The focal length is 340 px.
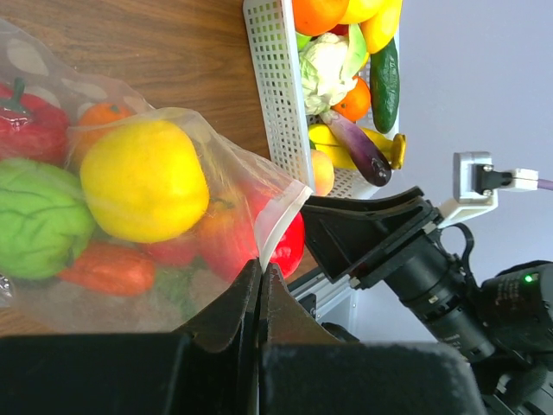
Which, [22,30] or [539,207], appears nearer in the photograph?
[22,30]

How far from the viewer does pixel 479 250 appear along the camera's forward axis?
641mm

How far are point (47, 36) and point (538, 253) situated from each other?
2.432 ft

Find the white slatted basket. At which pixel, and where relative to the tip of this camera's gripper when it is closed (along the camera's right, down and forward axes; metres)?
(277, 94), offset (0.003, -0.173, 0.284)

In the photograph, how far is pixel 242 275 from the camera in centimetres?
11.9

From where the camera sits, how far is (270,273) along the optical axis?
0.122 m

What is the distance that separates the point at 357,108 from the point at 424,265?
33.8 centimetres

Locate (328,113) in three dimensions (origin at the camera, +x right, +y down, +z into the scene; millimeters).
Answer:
(75, -154, 536)

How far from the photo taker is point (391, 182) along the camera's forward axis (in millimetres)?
728

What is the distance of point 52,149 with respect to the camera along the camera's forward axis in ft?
0.863

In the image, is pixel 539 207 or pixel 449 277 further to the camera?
pixel 539 207

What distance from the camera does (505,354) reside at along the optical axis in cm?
27.4

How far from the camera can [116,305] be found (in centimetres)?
25.7

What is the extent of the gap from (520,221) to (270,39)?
0.521 m

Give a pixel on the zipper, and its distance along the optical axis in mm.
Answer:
(284, 220), 143 mm

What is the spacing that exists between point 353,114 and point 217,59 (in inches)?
9.50

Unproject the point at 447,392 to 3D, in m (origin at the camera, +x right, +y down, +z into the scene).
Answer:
(0.015, 0.017, 0.031)

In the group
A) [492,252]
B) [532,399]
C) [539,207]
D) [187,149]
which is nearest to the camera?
[187,149]

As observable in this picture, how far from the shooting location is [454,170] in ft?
0.895

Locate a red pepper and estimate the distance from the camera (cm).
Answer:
[30,121], 26.8 cm

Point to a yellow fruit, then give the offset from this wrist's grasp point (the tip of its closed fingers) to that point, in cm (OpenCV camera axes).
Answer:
[143,178], offset (-7.6, -4.4, 5.6)
